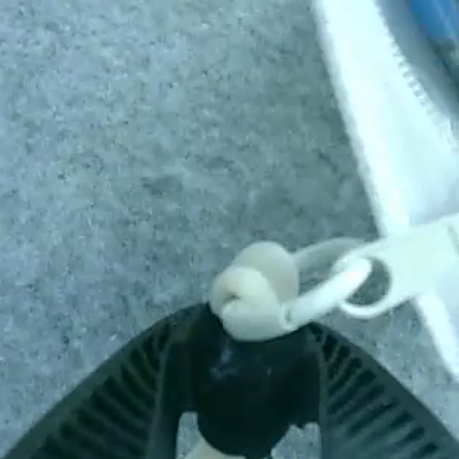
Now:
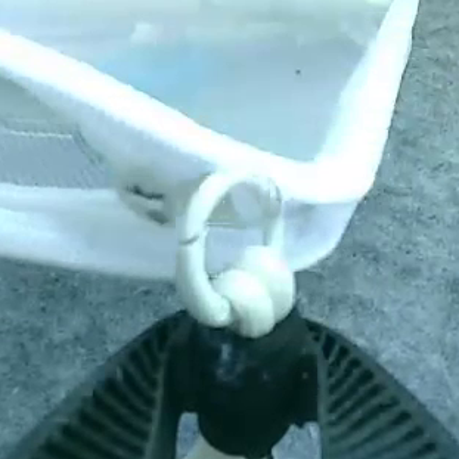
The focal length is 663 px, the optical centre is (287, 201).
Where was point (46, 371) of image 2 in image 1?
[142, 325]
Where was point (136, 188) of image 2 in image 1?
moved
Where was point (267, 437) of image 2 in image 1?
on the gripper
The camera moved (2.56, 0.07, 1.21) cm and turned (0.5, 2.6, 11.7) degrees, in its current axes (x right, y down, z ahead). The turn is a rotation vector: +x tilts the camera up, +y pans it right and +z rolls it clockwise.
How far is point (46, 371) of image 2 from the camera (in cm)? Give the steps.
Same point in image 1: (142, 325)
Lens distortion: small
With the camera's turn undone = (142, 325) rotated by (-0.5, -2.6, -11.7) degrees = (139, 363)
Shift in x = 139 − 46 = 93 px
Pixels from centre = 139 − 287 = -148 px
Depth = (focal length × move right − pixels from centre × move ahead) ÷ shift = (663 × 2.56 − (-148) × 1.21) ÷ 93 = (1697.28 − (-179.08)) ÷ 93 = 1876.36 ÷ 93 = 20.2 cm
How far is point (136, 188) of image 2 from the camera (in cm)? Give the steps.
Same point in image 1: it moved, so can't triangulate
Depth by eye ≈ 11.4 cm
